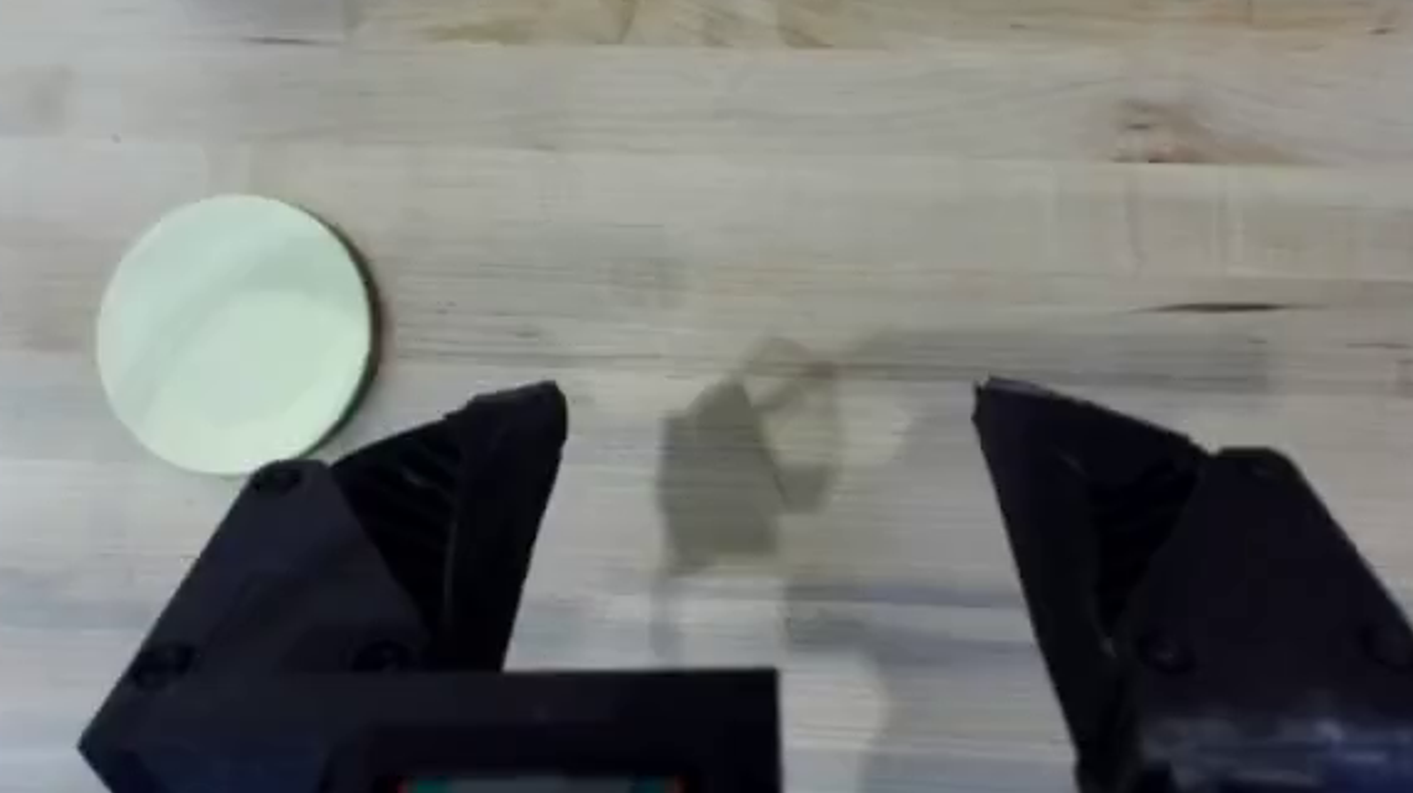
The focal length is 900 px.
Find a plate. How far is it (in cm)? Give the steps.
Position in the image: (235, 332)
Endpoints: (95, 335), (374, 335)
Apparent size = 374 - 95 = 279 px
Actual size ≈ 12.1 cm
Depth = focal length · actual size / apparent size = 900 · 12.1 / 279 = 39.0 cm
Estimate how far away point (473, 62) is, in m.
0.383
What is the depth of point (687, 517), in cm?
36.3
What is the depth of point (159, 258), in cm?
38.2
